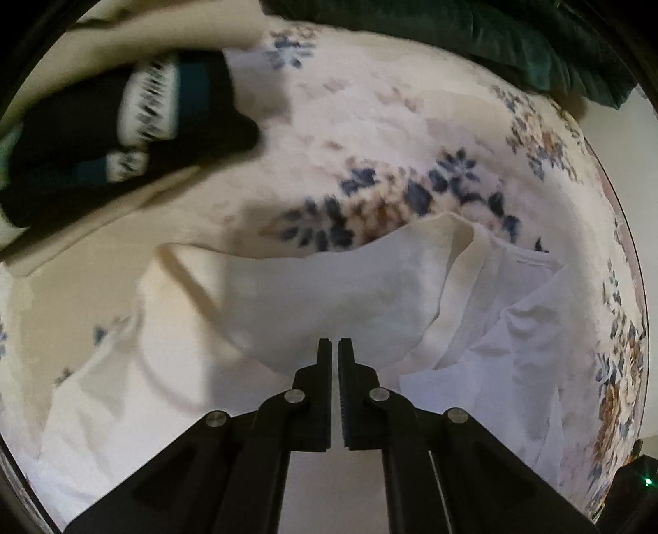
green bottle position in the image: no green bottle in this image
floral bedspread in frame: yes
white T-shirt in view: yes
